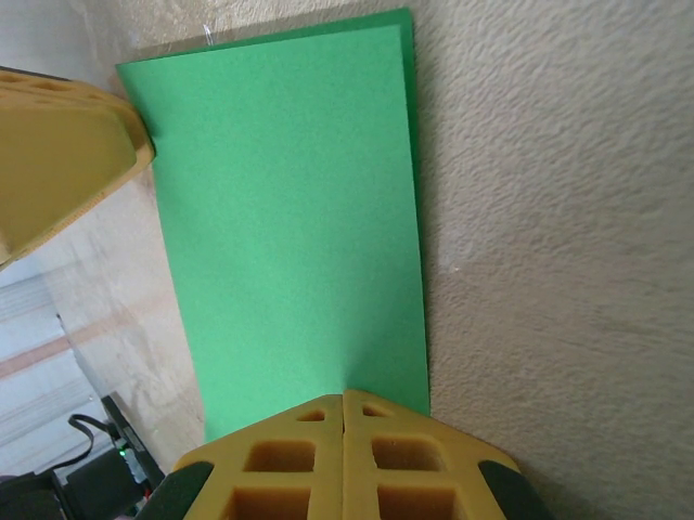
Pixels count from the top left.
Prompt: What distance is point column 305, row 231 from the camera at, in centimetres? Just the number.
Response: 7.9

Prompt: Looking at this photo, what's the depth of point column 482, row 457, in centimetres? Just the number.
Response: 6.4

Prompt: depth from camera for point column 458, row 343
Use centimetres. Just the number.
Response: 6.4

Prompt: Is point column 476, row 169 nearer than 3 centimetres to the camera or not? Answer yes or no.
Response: no

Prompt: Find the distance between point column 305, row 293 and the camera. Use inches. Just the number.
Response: 3.4

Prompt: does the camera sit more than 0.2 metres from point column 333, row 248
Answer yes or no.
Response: no

